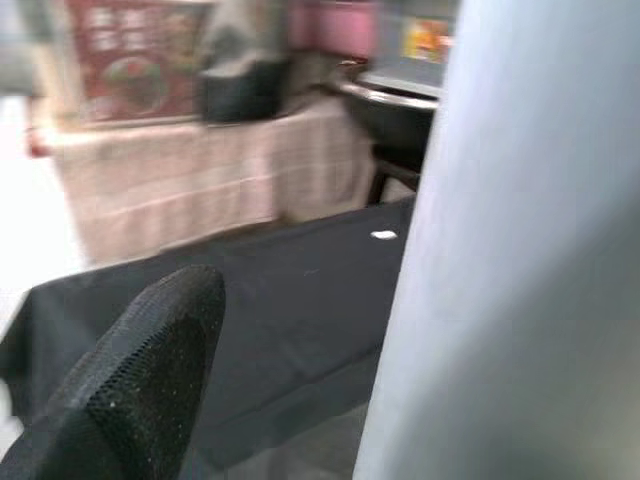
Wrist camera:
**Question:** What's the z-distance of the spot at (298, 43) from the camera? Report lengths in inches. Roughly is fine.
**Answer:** Roughly 33 in.

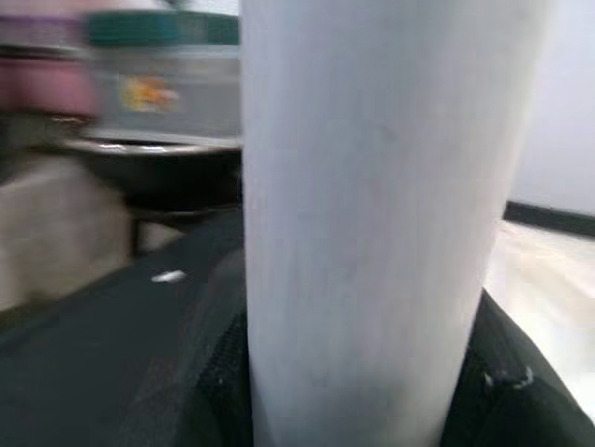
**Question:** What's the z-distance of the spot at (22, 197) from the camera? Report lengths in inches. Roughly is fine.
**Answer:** Roughly 26 in.

